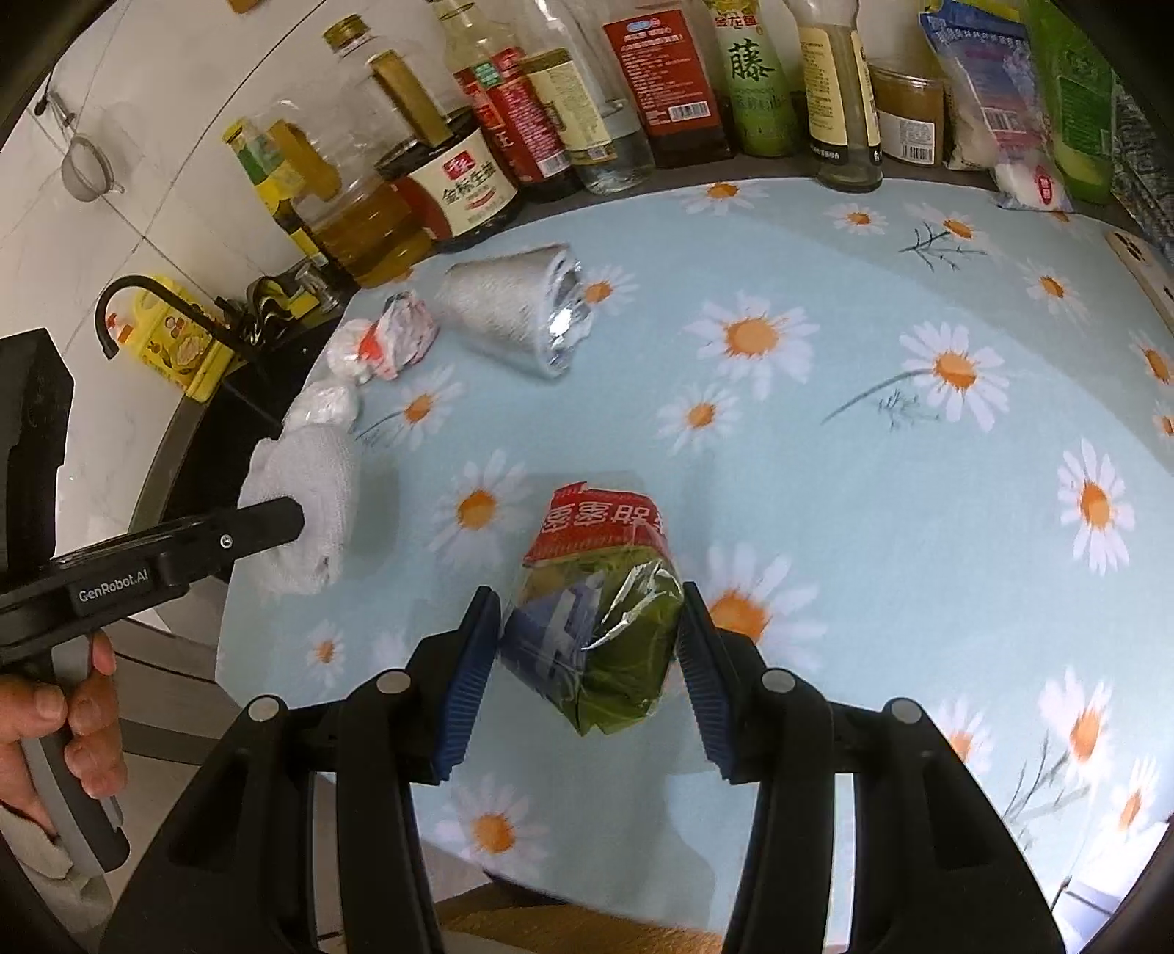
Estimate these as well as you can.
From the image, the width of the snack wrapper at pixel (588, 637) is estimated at 42 millimeters.
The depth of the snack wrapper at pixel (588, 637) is 103 millimeters.
